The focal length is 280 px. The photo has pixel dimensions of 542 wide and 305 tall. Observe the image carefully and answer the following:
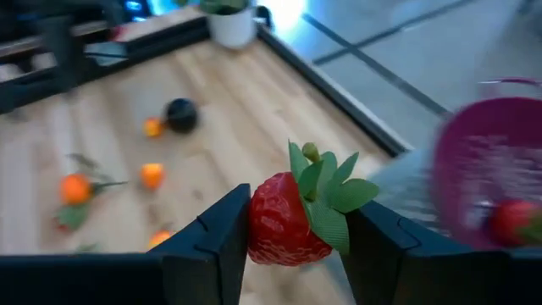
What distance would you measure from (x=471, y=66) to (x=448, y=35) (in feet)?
1.244

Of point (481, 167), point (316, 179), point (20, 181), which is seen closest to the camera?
point (316, 179)

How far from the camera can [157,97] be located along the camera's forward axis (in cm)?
53.1

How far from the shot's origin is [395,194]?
0.240 meters

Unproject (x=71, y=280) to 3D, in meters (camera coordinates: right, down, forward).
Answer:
(-0.026, 0.017, 0.036)

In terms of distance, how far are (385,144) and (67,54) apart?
416mm

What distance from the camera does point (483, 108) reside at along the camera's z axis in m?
0.209

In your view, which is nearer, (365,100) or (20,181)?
(20,181)

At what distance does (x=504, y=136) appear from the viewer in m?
0.222

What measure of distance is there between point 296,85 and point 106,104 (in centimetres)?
36.5

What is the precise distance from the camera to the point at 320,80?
0.522m

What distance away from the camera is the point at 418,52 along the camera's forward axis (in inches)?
77.28

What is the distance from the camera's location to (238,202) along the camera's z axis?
87mm

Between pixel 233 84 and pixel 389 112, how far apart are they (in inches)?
52.95

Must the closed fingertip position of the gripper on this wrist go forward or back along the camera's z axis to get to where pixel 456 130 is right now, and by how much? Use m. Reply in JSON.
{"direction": "forward", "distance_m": 0.095}

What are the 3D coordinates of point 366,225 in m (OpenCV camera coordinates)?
(0.026, 0.021, 0.076)

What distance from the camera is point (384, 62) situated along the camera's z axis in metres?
1.913

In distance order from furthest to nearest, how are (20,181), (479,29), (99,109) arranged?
(479,29) → (99,109) → (20,181)

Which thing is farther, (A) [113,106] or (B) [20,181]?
(A) [113,106]

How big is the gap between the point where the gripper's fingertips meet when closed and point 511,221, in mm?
179

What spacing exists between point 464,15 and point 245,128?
102.91 inches

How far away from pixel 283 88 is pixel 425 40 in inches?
79.46

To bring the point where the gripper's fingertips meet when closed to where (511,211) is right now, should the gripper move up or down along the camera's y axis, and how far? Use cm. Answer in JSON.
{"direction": "down", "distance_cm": 2.4}

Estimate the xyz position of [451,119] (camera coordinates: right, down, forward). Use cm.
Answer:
(13.0, -2.3, 19.6)

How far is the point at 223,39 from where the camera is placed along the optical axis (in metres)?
0.587

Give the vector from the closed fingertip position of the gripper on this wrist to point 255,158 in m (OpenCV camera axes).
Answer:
(-0.033, -0.006, 0.326)

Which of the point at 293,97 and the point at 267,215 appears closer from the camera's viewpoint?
the point at 267,215
